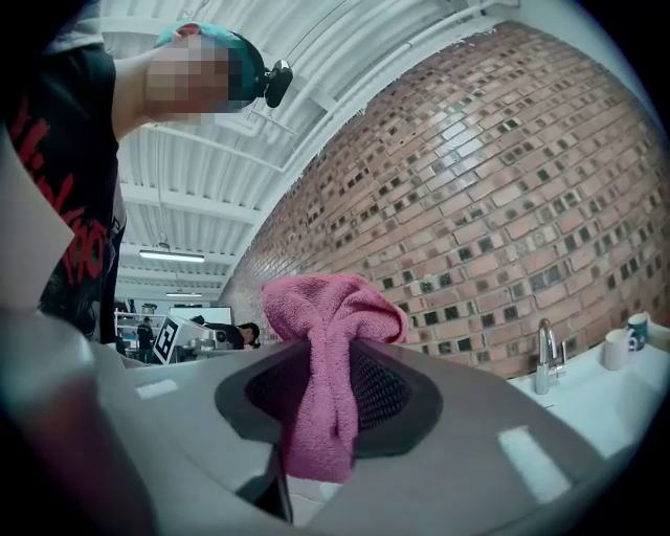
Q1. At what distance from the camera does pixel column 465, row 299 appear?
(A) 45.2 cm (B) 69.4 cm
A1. A

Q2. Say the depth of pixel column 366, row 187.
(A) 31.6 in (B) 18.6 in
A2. A

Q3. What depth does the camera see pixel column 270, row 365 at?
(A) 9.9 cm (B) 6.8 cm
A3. B

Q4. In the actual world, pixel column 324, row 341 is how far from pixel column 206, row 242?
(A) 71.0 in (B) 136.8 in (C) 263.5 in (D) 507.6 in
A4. B

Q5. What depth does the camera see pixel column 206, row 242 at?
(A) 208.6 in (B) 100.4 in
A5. B

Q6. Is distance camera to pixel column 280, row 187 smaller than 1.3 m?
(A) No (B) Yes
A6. A

